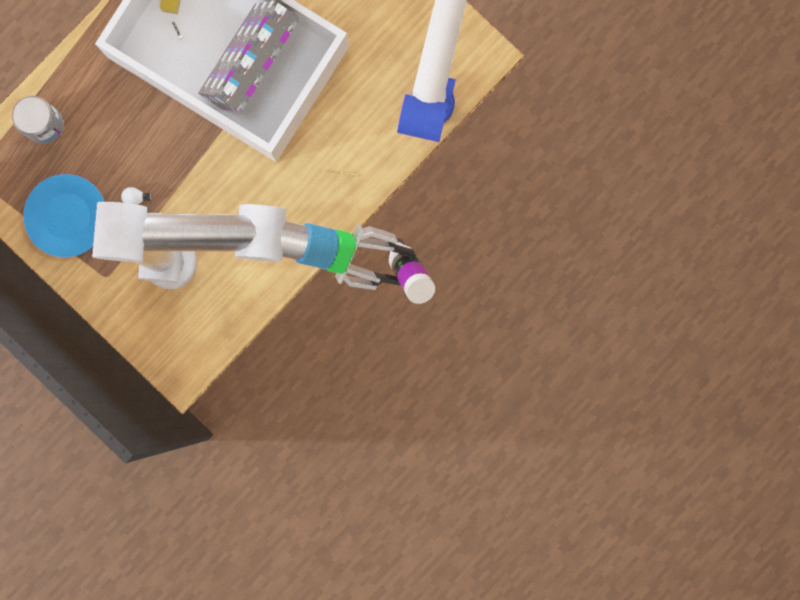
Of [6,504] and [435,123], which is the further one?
[6,504]

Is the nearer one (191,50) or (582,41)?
(191,50)

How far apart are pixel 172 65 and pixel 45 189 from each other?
336 millimetres

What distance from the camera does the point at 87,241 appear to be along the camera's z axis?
293.3 centimetres

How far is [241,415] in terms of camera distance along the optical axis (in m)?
3.85

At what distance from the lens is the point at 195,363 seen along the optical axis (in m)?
2.93

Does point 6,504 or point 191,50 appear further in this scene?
point 6,504

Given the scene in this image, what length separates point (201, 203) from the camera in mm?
2951

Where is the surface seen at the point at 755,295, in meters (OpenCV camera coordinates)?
(0.882, -0.011, 3.859)

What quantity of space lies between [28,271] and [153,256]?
1171 mm

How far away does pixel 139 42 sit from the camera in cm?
296.4

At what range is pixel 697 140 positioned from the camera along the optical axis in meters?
3.88

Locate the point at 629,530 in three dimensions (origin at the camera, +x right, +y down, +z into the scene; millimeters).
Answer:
(565, 567, 3828)

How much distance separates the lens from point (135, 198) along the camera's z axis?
9.571 feet

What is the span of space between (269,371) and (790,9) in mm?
1587

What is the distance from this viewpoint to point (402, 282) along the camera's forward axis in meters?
2.53

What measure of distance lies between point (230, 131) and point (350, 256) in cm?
52.9
